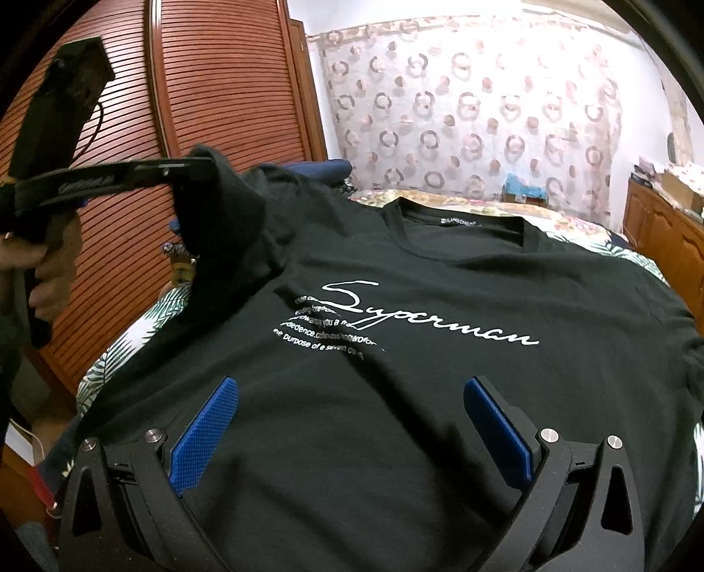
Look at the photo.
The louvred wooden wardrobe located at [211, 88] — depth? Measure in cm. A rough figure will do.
69 cm
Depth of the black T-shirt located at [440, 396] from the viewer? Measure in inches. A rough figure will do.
6 in
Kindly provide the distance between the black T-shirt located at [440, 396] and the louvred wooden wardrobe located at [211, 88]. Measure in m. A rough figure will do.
1.17 m
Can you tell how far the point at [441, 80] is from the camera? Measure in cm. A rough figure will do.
138 cm
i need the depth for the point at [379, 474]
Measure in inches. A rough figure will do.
5 in
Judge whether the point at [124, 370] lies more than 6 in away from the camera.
yes
